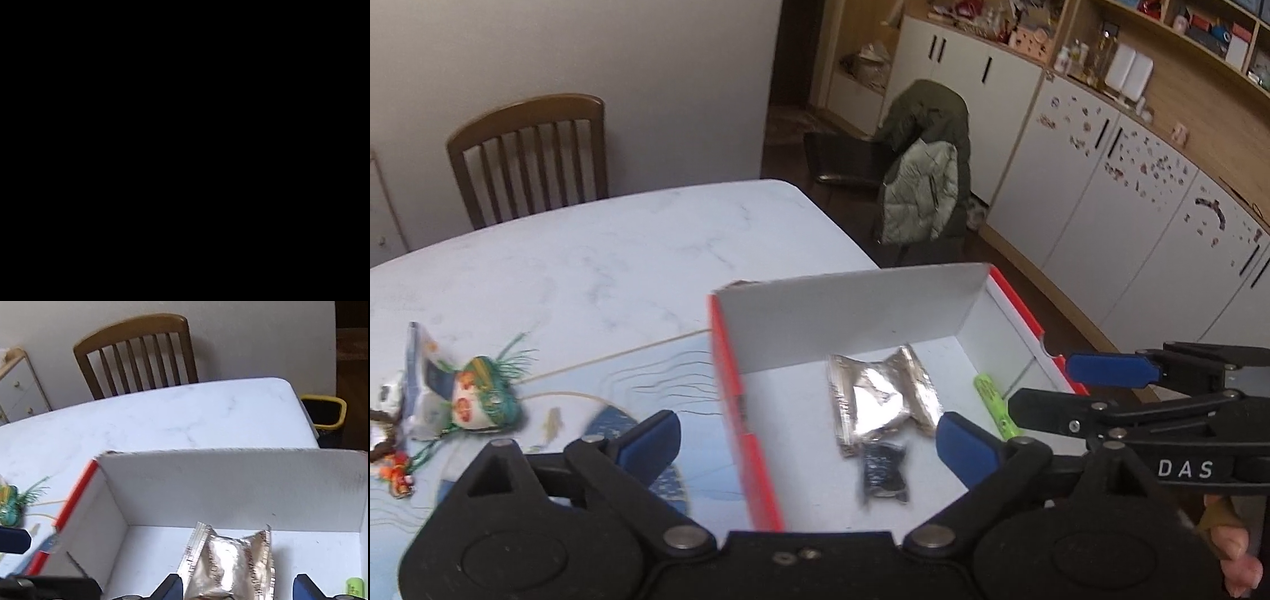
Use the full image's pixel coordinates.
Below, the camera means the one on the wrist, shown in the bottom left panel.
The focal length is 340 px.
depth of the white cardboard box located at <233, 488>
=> 32.8 cm
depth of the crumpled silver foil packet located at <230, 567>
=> 29.4 cm
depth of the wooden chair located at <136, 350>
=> 126.3 cm
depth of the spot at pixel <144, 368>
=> 130.8 cm
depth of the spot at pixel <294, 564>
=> 30.9 cm
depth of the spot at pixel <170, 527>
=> 39.1 cm
